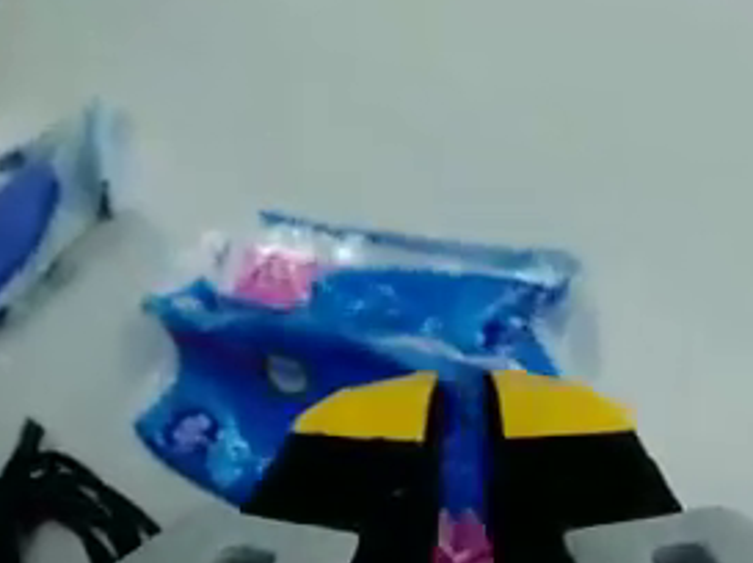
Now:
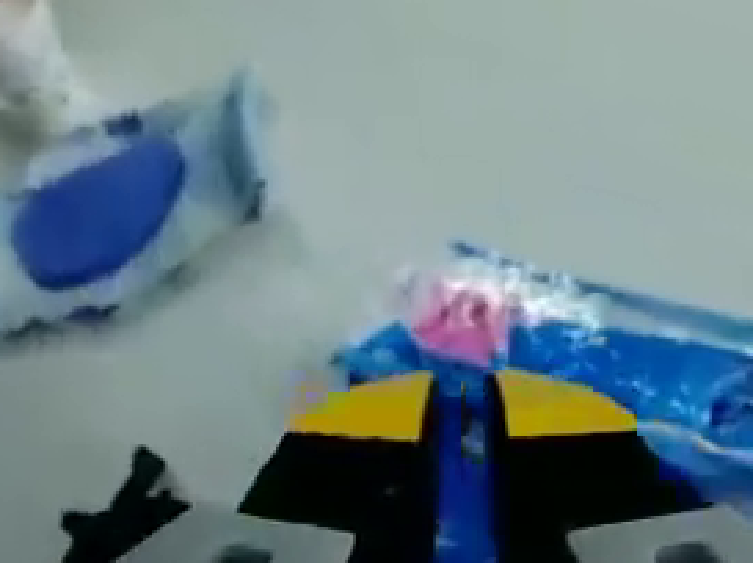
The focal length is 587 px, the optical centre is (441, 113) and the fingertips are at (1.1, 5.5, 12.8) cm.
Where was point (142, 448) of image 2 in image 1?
[28, 420]
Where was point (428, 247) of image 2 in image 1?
[246, 218]
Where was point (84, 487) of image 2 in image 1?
out of view
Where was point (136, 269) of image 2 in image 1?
[22, 276]
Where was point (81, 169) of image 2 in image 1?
out of view
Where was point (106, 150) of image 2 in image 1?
out of view
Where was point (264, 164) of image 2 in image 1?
[114, 172]
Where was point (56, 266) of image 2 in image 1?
out of view
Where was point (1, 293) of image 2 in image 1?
out of view
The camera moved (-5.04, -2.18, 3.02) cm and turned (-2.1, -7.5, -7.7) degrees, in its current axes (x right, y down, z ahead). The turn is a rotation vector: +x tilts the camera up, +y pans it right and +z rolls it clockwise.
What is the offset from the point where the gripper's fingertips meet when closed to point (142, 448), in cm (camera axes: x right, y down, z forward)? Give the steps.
In image 1: (28, 420)
Lens distortion: large, but it mostly cancels out here
Corrected for the turn = (28, 420) rotated by (2.1, 7.5, 7.7) degrees = (108, 323)
Parallax in y = 323 - 448 = -125 px
Pixels from centre = 323 - 113 = 210 px
Depth = (focal length * move down - pixels from centre * move ahead) / parallax = (587 * (-2.18) - 210 * 3.02) / (-125) = (-1279.66 - 634.2) / (-125) = -1913.86 / (-125) = 15.3 cm
Right of the camera ~ -10.0 cm
Down from the camera ~ 11.2 cm
Offset = (right, down, depth) - fingertips = (-10.0, 11.2, 15.3) - (1.1, 5.5, 12.8) = (-11.1, 5.7, 2.5) cm
Between the fingers? no
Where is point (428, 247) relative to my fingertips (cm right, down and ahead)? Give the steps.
In image 1: (246, 218)
Lens distortion: too large to triangulate
Estimated depth ~ 21.2 cm
Right of the camera = (x - centre x) * depth / focal length = (428 - 441) * 21.2 / 587 = -0.5 cm
Down from the camera = (y - centre y) * depth / focal length = (247 - 113) * 21.2 / 587 = 4.8 cm
Offset = (right, down, depth) - fingertips = (-0.5, 4.8, 21.2) - (1.1, 5.5, 12.8) = (-1.6, -0.7, 8.4) cm
Between the fingers? no
